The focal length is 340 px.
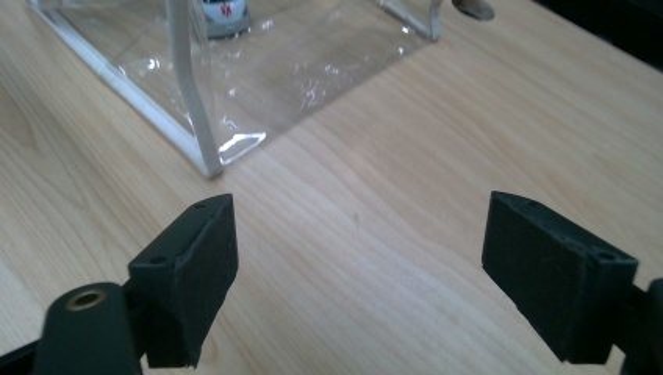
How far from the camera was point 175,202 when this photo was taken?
18.8 centimetres

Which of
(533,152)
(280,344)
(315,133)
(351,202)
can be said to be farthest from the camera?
(533,152)

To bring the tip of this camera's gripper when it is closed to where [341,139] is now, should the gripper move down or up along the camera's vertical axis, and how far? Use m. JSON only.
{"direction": "up", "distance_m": 0.041}

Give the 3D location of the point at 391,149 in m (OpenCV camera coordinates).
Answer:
(0.043, -0.027, 0.236)

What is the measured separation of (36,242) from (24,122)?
0.080 meters

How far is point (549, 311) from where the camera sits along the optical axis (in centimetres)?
7.2

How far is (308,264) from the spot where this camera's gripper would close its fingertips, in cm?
8.1

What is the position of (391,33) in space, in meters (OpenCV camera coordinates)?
(0.056, -0.141, 0.308)

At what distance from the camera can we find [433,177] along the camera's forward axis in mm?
230

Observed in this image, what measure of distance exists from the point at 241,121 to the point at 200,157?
1.69 inches

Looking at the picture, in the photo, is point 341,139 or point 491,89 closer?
point 341,139

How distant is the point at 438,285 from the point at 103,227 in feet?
0.596

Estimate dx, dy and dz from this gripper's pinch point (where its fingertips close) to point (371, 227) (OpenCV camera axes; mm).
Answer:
(15, 15, 89)

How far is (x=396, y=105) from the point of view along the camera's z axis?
260 mm

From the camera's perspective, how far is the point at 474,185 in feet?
0.765

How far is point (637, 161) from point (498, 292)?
194 millimetres

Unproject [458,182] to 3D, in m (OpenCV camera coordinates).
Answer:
(0.088, -0.004, 0.232)

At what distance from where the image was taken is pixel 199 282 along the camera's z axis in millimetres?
73

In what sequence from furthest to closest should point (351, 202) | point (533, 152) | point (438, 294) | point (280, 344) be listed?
1. point (533, 152)
2. point (351, 202)
3. point (438, 294)
4. point (280, 344)

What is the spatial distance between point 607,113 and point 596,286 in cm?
32.6

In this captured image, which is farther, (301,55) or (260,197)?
(301,55)

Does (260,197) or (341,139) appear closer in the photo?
(260,197)

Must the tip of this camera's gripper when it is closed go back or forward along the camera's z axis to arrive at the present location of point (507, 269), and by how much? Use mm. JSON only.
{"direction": "back", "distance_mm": 26}

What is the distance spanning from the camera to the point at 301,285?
0.177 m

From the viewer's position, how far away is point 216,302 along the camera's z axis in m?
0.082

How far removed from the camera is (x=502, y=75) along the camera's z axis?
0.306 m

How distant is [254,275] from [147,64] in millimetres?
170
